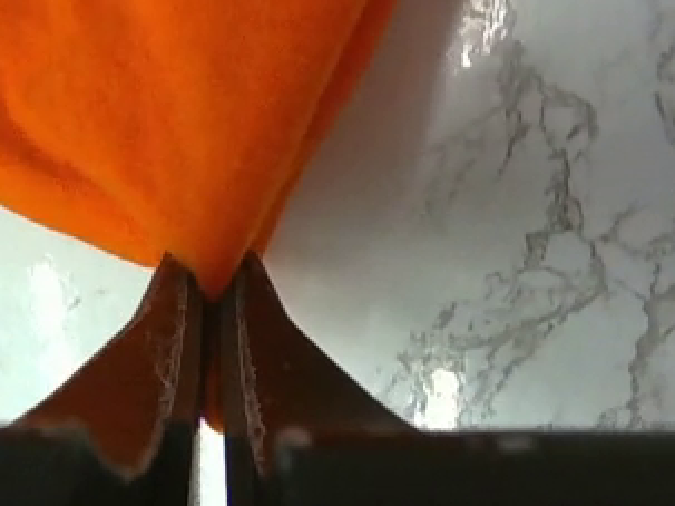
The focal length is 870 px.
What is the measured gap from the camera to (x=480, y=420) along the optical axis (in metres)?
0.153

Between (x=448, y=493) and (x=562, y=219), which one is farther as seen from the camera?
(x=562, y=219)

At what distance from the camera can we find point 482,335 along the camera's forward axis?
5.71 inches

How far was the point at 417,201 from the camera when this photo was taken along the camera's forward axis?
139 mm

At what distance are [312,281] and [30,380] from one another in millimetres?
102

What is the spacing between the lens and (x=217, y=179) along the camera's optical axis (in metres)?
0.137

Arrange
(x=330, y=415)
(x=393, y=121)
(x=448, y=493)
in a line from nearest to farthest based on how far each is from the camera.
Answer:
1. (x=448, y=493)
2. (x=330, y=415)
3. (x=393, y=121)

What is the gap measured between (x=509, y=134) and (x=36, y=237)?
4.51 inches

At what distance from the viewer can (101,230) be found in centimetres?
16.4

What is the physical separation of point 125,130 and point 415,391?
0.067 metres

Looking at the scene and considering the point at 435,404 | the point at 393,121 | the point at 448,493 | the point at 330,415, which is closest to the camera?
the point at 448,493

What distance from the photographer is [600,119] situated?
12.0 cm

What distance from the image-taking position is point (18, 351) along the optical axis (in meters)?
0.217

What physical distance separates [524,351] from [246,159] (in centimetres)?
5.2

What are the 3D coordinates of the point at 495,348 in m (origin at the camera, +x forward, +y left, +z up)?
(0.145, -0.025, -0.015)

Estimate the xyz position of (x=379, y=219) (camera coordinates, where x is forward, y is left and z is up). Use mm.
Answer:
(144, -7, 6)

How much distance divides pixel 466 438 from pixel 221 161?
105mm

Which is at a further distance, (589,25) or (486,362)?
(486,362)

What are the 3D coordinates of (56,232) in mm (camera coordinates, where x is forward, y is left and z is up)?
(189, 62, 4)

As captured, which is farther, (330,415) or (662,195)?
(662,195)

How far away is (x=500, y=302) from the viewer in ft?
0.461

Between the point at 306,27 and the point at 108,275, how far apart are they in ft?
0.283

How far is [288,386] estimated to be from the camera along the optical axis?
0.089 meters
